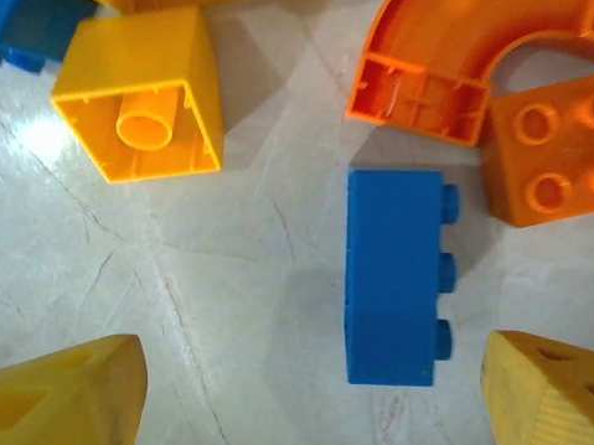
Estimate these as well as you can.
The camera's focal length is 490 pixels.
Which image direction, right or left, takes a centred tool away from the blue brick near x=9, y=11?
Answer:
Right.
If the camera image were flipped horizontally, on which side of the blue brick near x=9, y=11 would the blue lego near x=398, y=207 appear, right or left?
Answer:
Left.
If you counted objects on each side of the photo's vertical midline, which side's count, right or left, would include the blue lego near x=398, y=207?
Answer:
Right.
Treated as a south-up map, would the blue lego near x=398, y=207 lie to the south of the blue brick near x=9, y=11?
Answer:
No.
